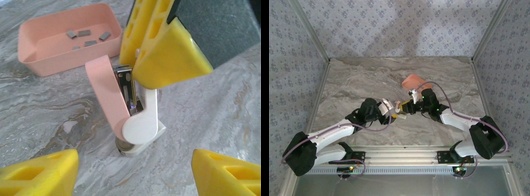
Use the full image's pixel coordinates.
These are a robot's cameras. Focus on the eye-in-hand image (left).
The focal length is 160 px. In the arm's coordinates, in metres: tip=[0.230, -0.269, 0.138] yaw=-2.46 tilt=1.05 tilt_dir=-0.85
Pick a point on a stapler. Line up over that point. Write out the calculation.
Stapler: at (136, 118)
Where the gripper would land: (141, 183)
Offset right in the picture: about 0.001 m
Offset up in the picture: about 0.025 m
Picture right, in the arm's axes = (cos(yaw), sin(yaw)) = (cos(-2.46), sin(-2.46)) = (-0.777, -0.630)
Picture up, in the arm's axes = (-sin(yaw), cos(yaw)) = (0.630, -0.777)
Move = offset right * picture right + offset up * picture up = 0.001 * (-0.777, -0.630) + 0.025 * (0.630, -0.777) = (0.015, -0.020) m
New position = tip + move = (0.230, -0.269) + (0.015, -0.020) = (0.245, -0.289) m
Distance to move = sqrt(0.015^2 + (-0.020)^2) = 0.025 m
Lined up before moving (within 0.02 m)? 0.025 >= 0.02, so no
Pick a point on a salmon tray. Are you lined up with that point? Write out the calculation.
Salmon tray: at (61, 65)
Where the gripper would land: (141, 183)
Offset right in the picture: about -0.136 m
Offset up in the picture: about 0.184 m
Picture right, in the arm's axes = (cos(yaw), sin(yaw)) = (cos(-2.46), sin(-2.46)) = (-0.777, -0.630)
Picture up, in the arm's axes = (-sin(yaw), cos(yaw)) = (0.630, -0.777)
Move = offset right * picture right + offset up * picture up = -0.136 * (-0.777, -0.630) + 0.184 * (0.630, -0.777) = (0.222, -0.057) m
New position = tip + move = (0.230, -0.269) + (0.222, -0.057) = (0.452, -0.326) m
Distance to move = sqrt(0.222^2 + (-0.057)^2) = 0.229 m
Lined up (within 0.02 m)? 0.229 >= 0.02, so no
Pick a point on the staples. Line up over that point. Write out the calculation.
Staples: at (84, 33)
Where the gripper would land: (141, 183)
Offset right in the picture: about -0.116 m
Offset up in the picture: about 0.287 m
Picture right, in the arm's axes = (cos(yaw), sin(yaw)) = (cos(-2.46), sin(-2.46)) = (-0.777, -0.630)
Picture up, in the arm's axes = (-sin(yaw), cos(yaw)) = (0.630, -0.777)
Move = offset right * picture right + offset up * picture up = -0.116 * (-0.777, -0.630) + 0.287 * (0.630, -0.777) = (0.271, -0.150) m
New position = tip + move = (0.230, -0.269) + (0.271, -0.150) = (0.501, -0.419) m
Distance to move = sqrt(0.271^2 + (-0.150)^2) = 0.310 m
Lined up before moving (within 0.02 m)? 0.310 >= 0.02, so no
